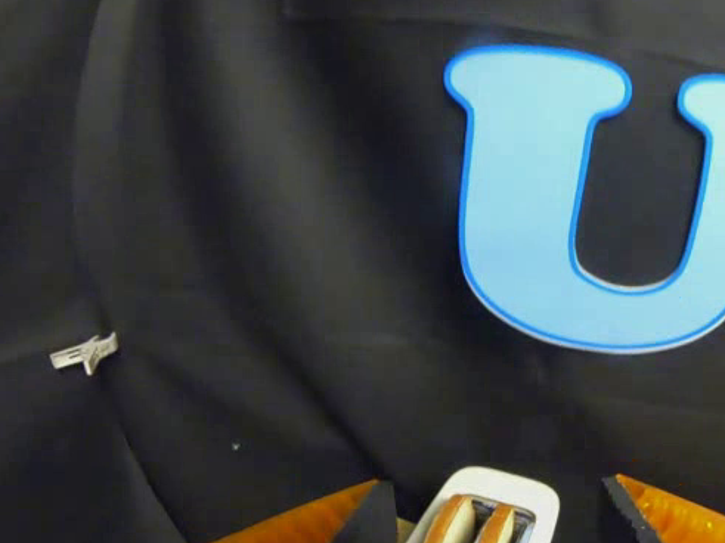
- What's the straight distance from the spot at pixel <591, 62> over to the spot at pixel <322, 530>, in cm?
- Estimated: 41.9cm.
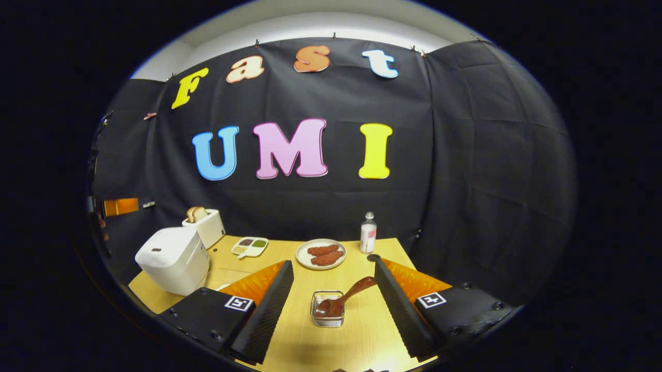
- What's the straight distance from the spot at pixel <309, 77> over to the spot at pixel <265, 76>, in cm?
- Estimated: 24.6cm.
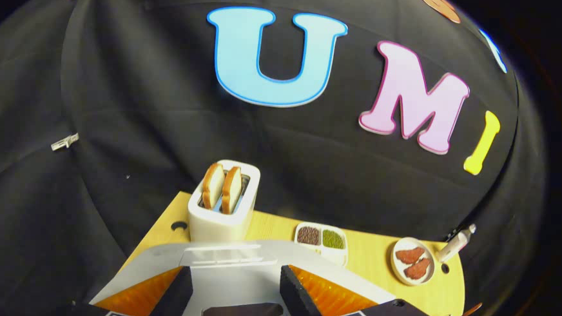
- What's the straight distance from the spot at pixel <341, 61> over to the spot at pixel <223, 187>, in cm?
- Estimated: 44.5cm.
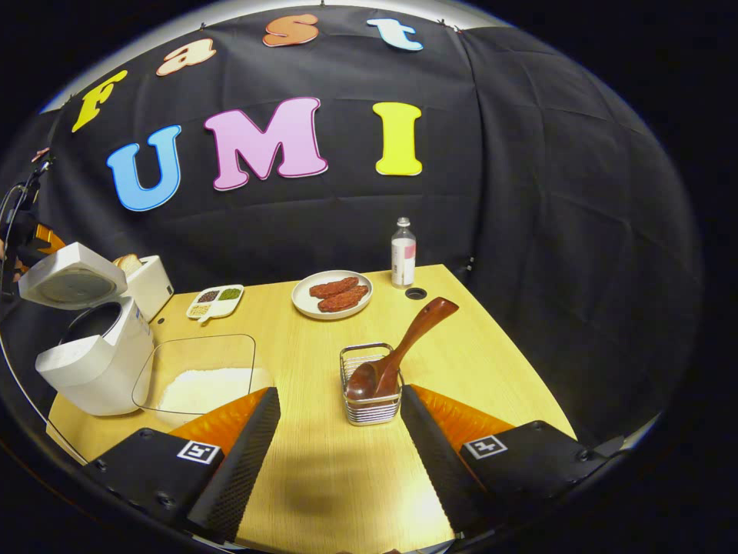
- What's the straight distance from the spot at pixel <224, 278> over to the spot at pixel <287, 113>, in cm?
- Estimated: 66.7cm.
